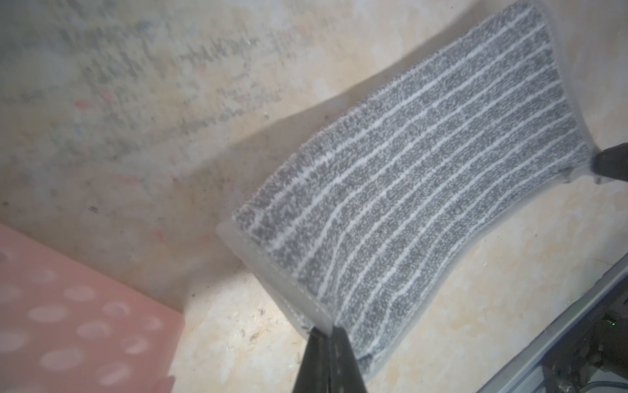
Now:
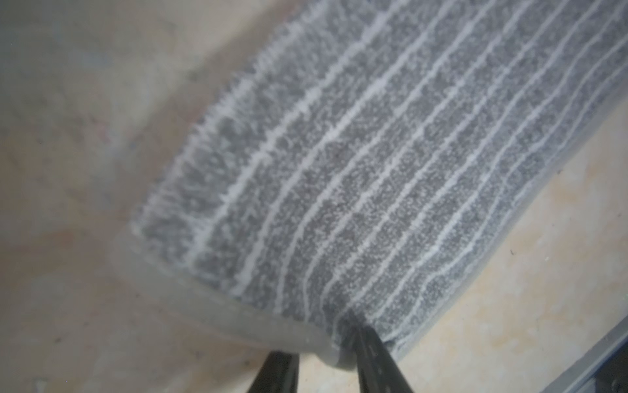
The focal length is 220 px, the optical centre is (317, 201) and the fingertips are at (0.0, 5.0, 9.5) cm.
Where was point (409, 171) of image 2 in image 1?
[377, 215]
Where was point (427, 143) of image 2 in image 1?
[388, 201]
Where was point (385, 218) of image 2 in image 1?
[362, 242]
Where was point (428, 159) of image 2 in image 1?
[388, 210]
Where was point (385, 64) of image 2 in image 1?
[366, 151]
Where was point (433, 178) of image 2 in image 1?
[391, 223]
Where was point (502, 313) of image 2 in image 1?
[455, 303]
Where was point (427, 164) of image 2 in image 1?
[387, 213]
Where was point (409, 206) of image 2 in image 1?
[376, 238]
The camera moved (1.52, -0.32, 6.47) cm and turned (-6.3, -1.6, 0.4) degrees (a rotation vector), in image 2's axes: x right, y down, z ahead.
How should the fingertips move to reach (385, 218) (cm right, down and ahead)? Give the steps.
Same point in image 1: (362, 242)
Lens distortion: small, but non-square pixels can throw off triangulation
Depth by eye ≈ 7.9 cm
Right of the camera = (x − centre x) × depth / focal length = (385 − 317) × 7.9 / 220 = 2.4 cm
Down from the camera = (y − centre y) × depth / focal length = (218 − 201) × 7.9 / 220 = 0.6 cm
From the fingertips = (right, down, depth) − fingertips = (2.4, 0.6, 7.9) − (0.0, 5.0, 9.5) = (2.4, -4.4, -1.6) cm
Between the fingers? no
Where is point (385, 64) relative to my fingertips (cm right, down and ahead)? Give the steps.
Same point in image 1: (366, 151)
Lens distortion: small
Corrected for the turn = (366, 151) rotated by (6.3, 1.6, -0.4) degrees = (374, 124)
Disparity in y = 124 − 64 = 60 px
Pixels from centre = 124 − 201 = -77 px
Depth = (focal length × move down − pixels from centre × move ahead) / disparity = (220 × (-0.32) − (-77) × 6.47) / 60 = (-70.4 − (-498.19)) / 60 = 427.79 / 60 = 7.1 cm
Right of the camera ≈ 2.2 cm
Down from the camera ≈ -4.2 cm
From the fingertips = (right, down, depth) − fingertips = (2.2, -4.2, 7.1) − (0.0, 5.0, 9.5) = (2.2, -9.2, -2.4) cm
Between the fingers? no
